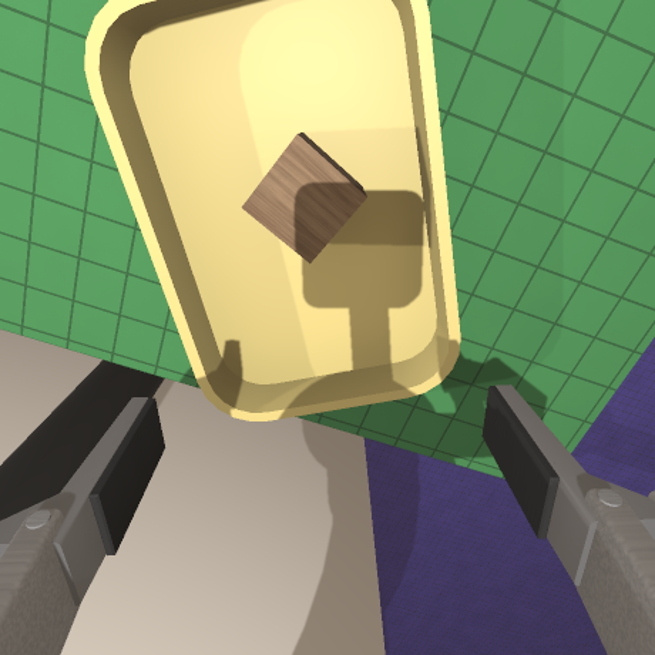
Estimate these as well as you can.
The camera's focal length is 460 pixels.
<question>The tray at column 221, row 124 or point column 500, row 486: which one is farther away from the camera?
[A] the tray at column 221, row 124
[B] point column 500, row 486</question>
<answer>B</answer>
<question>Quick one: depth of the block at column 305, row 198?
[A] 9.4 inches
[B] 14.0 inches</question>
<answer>A</answer>
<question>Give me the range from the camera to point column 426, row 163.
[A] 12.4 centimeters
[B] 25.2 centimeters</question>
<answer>B</answer>
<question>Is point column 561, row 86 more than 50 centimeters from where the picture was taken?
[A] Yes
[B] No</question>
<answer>B</answer>
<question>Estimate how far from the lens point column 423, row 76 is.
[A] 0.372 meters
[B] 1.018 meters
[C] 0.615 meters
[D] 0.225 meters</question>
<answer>D</answer>
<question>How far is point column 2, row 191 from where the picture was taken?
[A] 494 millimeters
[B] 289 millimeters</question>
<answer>B</answer>
